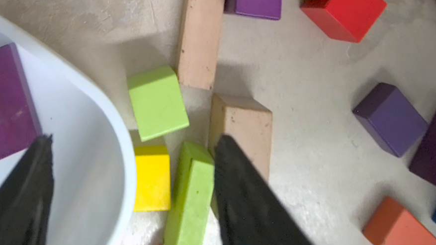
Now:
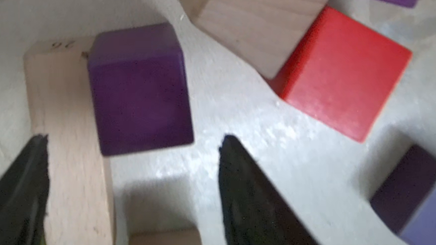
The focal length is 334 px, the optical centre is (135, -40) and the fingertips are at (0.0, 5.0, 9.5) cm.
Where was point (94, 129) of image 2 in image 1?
[221, 10]
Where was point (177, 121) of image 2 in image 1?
[273, 5]
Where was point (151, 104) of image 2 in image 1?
out of view
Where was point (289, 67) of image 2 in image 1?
out of view
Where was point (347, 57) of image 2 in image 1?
out of view
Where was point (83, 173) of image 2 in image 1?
[207, 34]
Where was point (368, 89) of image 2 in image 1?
[364, 14]
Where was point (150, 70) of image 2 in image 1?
out of view
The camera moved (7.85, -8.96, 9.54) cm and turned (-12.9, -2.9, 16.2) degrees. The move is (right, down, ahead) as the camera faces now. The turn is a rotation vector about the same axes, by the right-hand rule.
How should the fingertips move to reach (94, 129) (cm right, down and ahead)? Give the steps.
Same point in image 1: (221, 10)
Lens distortion: small
Corrected for the turn = (221, 10) rotated by (12.9, 2.9, -16.2) degrees = (239, -93)
Parallax in y = -93 - 129 = -222 px
Pixels from centre = -93 - (-40) = -53 px
Depth = (focal length * move down - pixels from centre * move ahead) / parallax = (334 * (-8.96) - (-53) * 9.54) / (-222) = (-2992.64 - (-505.62)) / (-222) = -2487.02 / (-222) = 11.2 cm
Right of the camera ≈ -1.4 cm
Down from the camera ≈ 5.3 cm
From the fingertips = (right, down, depth) - fingertips = (-1.4, 5.3, 11.2) - (0.0, 5.0, 9.5) = (-1.4, 0.3, 1.7) cm
Would the fingertips close on that exact spot? maybe
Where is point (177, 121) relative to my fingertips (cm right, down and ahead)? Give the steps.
Same point in image 1: (273, 5)
Lens distortion: small
Corrected for the turn = (273, 5) rotated by (12.9, 2.9, -16.2) degrees = (291, -113)
Parallax in y = -113 - 121 = -234 px
Pixels from centre = -113 - (-40) = -73 px
Depth = (focal length * move down - pixels from centre * move ahead) / parallax = (334 * (-8.96) - (-73) * 9.54) / (-234) = (-2992.64 - (-696.42)) / (-234) = -2296.22 / (-234) = 9.8 cm
Right of the camera ≈ 1.2 cm
Down from the camera ≈ 4.4 cm
From the fingertips = (right, down, depth) - fingertips = (1.2, 4.4, 9.8) - (0.0, 5.0, 9.5) = (1.2, -0.6, 0.3) cm
Would the fingertips close on that exact spot? maybe
